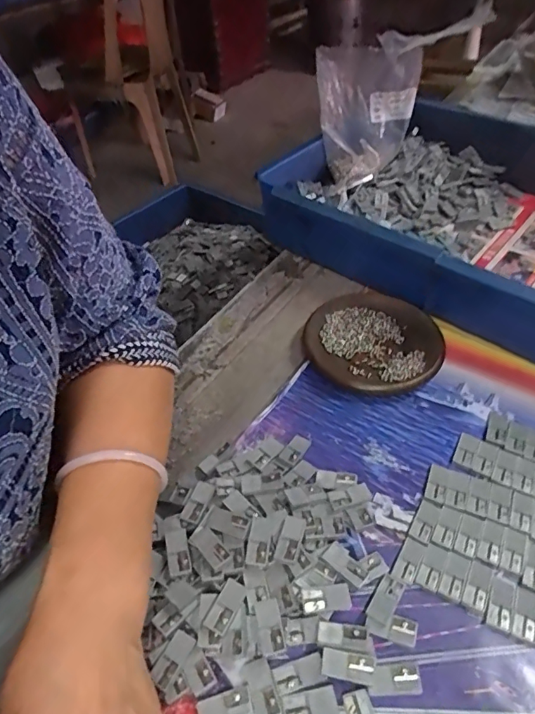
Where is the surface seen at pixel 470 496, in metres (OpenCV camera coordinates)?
(0.136, 0.094, 0.329)

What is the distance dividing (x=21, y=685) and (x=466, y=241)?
0.519 metres

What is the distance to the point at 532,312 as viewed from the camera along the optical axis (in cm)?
36.0

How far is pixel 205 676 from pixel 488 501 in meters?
0.205

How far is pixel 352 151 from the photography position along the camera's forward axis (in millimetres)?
562

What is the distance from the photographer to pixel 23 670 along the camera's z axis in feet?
0.706

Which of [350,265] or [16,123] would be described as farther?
[350,265]

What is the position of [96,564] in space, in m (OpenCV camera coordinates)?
(-0.086, 0.104, 0.246)

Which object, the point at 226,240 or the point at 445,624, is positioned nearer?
the point at 445,624

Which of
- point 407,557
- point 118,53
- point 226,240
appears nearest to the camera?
point 407,557

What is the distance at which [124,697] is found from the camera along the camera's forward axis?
0.722 ft

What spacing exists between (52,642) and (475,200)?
1.926ft

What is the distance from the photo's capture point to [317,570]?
0.968 feet

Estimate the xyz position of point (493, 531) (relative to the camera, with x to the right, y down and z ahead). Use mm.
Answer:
(145, 111, 314)

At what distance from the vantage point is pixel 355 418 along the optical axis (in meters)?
0.382

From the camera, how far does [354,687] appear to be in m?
0.258

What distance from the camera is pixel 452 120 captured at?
0.583 meters

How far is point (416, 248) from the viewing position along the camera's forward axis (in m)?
0.397

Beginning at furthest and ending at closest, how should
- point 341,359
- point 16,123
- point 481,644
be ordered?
point 341,359 > point 481,644 > point 16,123

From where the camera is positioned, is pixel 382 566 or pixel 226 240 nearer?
pixel 382 566

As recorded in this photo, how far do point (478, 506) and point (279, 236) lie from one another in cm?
33.7

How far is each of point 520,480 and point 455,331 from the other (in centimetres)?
14.8

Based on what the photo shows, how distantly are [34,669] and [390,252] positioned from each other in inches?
14.43
